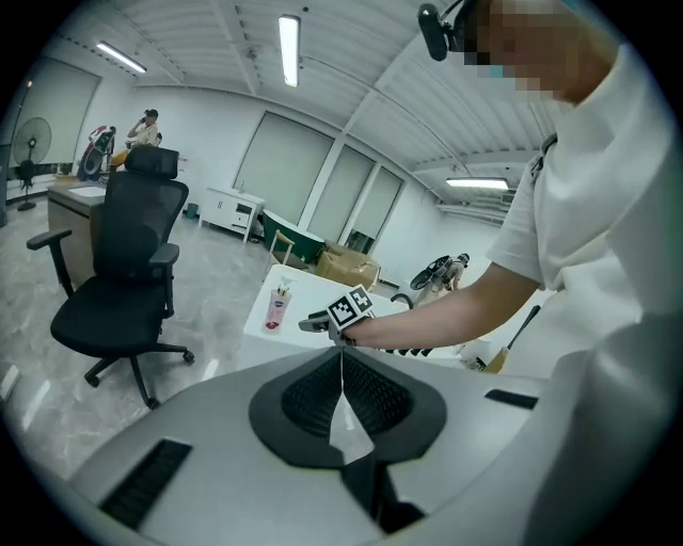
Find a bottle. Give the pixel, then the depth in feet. (275, 307), 1.7 feet
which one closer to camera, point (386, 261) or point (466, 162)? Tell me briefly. Should be point (466, 162).
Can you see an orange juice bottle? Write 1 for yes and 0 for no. 0
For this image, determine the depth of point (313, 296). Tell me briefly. About 3.2 feet.
